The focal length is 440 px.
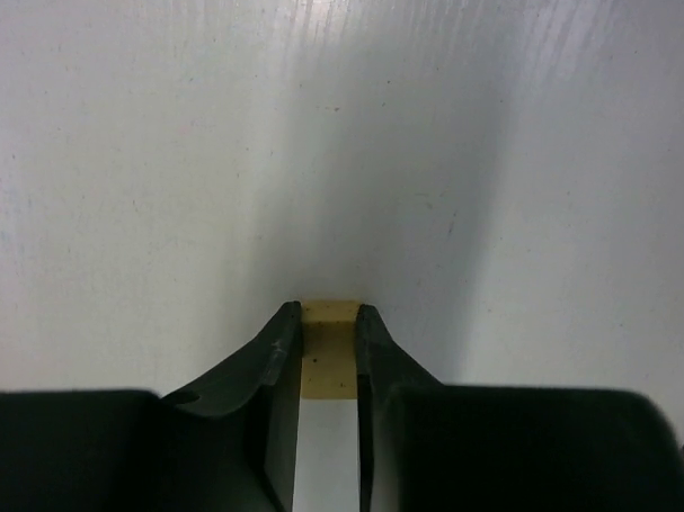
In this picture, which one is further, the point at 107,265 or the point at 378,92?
the point at 107,265

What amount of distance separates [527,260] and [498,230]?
0.050ft

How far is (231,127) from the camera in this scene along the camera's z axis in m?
0.132

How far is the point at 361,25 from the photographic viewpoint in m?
0.121

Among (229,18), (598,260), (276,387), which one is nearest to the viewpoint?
(276,387)

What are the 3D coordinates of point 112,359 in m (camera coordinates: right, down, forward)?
(-0.086, 0.039, 0.164)

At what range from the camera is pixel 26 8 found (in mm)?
122

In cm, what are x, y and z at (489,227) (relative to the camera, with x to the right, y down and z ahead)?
(4.7, -0.9, 14.1)

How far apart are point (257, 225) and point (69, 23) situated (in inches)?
2.99

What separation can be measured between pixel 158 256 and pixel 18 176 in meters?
0.049

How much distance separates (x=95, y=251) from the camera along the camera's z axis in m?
0.148

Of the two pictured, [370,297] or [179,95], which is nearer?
[179,95]

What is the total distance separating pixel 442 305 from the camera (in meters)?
0.152

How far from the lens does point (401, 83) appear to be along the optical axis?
12.6cm

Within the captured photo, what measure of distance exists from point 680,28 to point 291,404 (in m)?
0.147

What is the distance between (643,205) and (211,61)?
13.9 cm

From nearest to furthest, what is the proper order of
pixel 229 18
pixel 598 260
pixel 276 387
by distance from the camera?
pixel 276 387, pixel 229 18, pixel 598 260

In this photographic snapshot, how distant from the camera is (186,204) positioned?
141 millimetres

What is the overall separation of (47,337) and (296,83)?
0.423 ft

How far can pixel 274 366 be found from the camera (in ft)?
0.304

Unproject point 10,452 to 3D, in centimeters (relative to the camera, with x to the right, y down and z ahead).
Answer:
(-2.3, 1.4, 3.1)

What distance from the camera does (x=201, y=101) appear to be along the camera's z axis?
0.130 meters

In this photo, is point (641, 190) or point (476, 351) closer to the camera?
point (641, 190)
